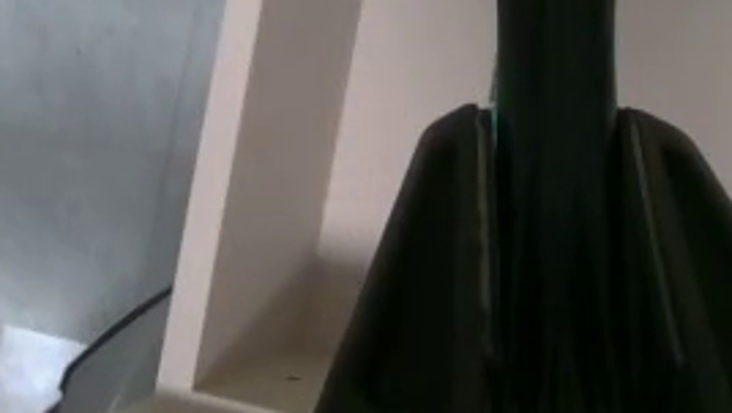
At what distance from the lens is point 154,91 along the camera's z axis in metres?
1.054

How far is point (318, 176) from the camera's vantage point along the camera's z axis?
0.545 m

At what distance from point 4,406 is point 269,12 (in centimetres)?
82.8

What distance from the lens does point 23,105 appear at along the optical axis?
1102 millimetres

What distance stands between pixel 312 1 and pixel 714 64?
23.3cm

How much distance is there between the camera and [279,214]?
0.501 metres

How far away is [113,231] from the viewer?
1.067 m

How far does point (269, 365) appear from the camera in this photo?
0.502 meters

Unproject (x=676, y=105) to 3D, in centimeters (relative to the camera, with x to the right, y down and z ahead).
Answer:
(18.1, -5.9, 50.3)

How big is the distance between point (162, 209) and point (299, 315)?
1.744 feet

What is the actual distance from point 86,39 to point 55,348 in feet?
1.170

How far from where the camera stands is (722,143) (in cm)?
49.8

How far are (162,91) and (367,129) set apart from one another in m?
0.549

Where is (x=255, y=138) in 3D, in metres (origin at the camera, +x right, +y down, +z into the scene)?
(-0.053, -0.034, 0.450)

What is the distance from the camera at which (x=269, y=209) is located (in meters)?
0.488

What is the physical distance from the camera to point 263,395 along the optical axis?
448 millimetres

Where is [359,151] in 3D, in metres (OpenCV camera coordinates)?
(-0.003, -0.034, 0.560)
